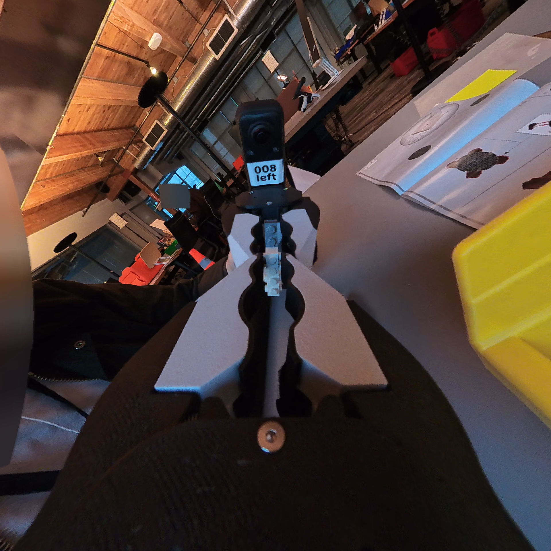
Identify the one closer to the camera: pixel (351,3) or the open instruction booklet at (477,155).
The open instruction booklet at (477,155).

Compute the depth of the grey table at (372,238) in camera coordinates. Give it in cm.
Approx. 30.3 cm.

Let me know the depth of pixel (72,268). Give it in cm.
Approx. 492.4 cm.

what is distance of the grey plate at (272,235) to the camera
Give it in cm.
Approx. 17.6 cm.

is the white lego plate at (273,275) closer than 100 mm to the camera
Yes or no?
No.

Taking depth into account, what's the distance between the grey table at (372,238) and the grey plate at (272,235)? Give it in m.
Approx. 0.183 m.

